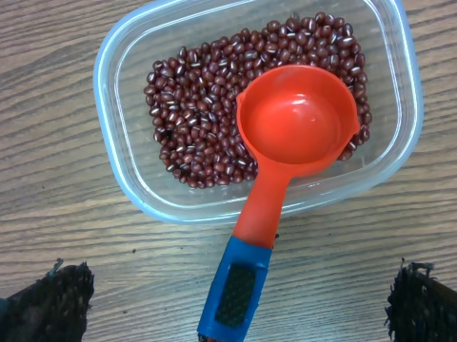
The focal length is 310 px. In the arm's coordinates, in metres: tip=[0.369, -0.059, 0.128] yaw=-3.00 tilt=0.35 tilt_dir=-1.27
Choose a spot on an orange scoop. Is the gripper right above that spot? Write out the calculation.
Orange scoop: at (297, 110)
Going straight down, the gripper lands at: (251, 234)
Offset right in the picture: about 0.024 m
Offset up in the picture: about 0.062 m
Picture right, in the arm's axes = (cos(yaw), sin(yaw)) = (cos(-3.00), sin(-3.00)) = (-0.990, -0.141)
Picture up, in the arm's axes = (-sin(yaw), cos(yaw)) = (0.141, -0.990)
Move = offset right * picture right + offset up * picture up = 0.024 * (-0.990, -0.141) + 0.062 * (0.141, -0.990) = (-0.015, -0.065) m
New position = tip + move = (0.369, -0.059) + (-0.015, -0.065) = (0.354, -0.124) m
Length of the move = sqrt((-0.015)^2 + (-0.065)^2) = 0.067 m
Lined up (within 0.02 m)? 0.067 >= 0.02, so no
